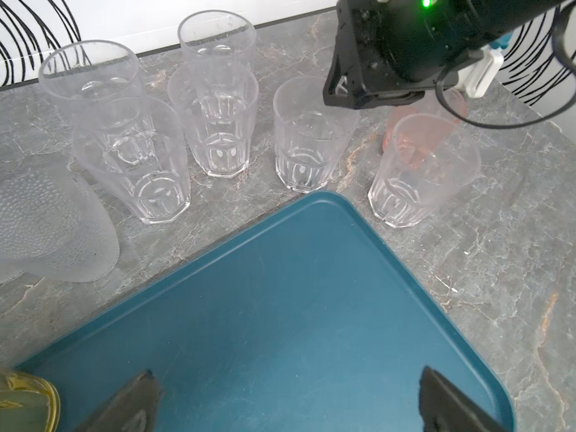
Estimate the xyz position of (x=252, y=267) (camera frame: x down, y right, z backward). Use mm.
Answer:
(48, -35, -274)

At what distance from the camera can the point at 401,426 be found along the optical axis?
0.732ft

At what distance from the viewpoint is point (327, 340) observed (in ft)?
0.815

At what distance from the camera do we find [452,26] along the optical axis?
0.159 metres

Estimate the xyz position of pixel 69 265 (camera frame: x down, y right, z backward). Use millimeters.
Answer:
(35, -164, -208)

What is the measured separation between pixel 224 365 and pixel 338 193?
0.648 feet

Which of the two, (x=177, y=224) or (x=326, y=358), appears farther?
(x=177, y=224)

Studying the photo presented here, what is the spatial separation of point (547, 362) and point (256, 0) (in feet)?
2.004

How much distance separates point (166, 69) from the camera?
408mm

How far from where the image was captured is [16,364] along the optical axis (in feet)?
0.728

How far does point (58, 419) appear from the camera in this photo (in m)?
0.201

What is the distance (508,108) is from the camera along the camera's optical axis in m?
0.444

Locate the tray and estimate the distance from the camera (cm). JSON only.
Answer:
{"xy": [282, 306], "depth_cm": 25.9}

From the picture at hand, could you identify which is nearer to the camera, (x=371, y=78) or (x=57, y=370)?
(x=371, y=78)

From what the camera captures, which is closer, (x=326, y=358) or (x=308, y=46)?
(x=326, y=358)

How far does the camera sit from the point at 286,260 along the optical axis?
281mm

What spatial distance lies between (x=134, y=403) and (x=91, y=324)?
0.197m

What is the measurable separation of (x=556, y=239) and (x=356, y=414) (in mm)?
315

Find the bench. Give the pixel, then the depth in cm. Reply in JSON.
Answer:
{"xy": [539, 250], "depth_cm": 32.3}
